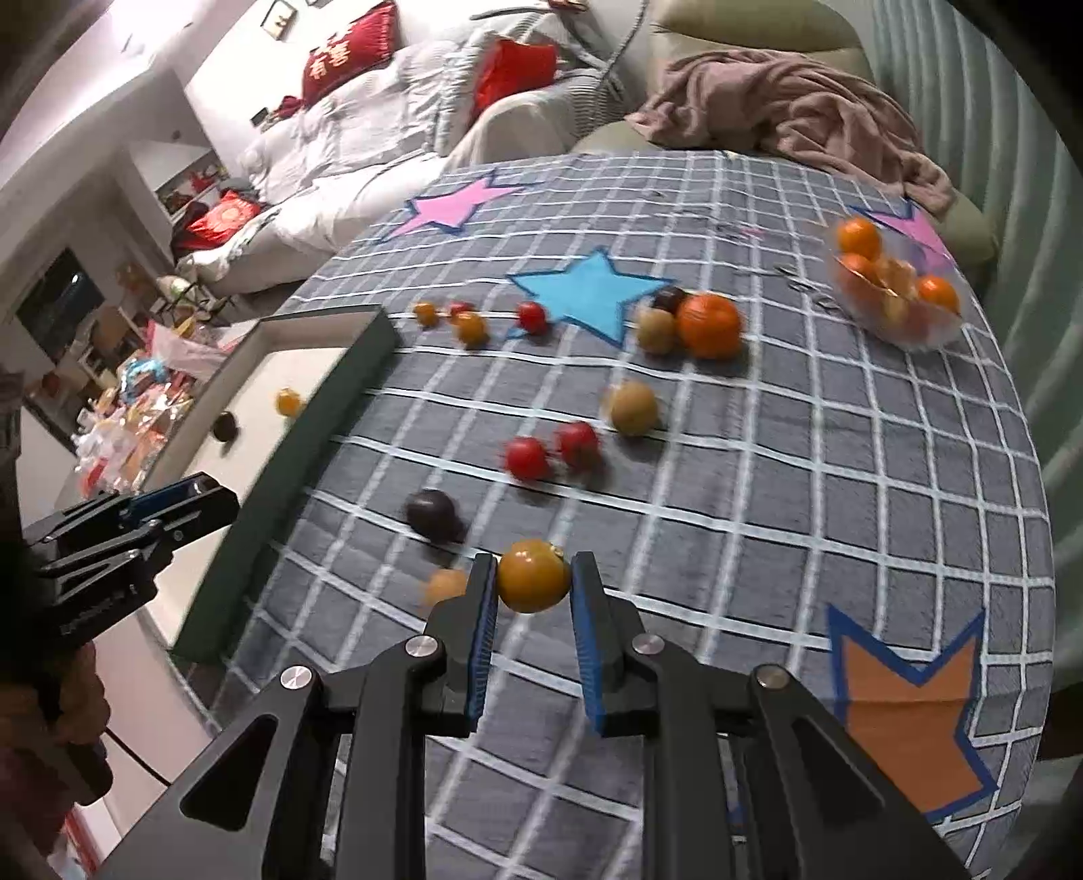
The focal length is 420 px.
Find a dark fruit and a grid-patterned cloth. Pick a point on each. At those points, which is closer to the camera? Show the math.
Dark fruit: at (430, 512), depth ~ 19.0 cm
Grid-patterned cloth: at (870, 480), depth ~ 15.7 cm
Compare the depths: 15.7 < 19.0
Closer: grid-patterned cloth
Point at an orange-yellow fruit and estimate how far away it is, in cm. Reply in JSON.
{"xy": [709, 322], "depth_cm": 20.3}
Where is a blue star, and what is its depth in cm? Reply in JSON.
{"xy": [588, 294], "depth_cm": 28.3}
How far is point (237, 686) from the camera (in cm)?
17.7
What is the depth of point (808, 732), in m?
0.046
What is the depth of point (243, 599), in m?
0.211
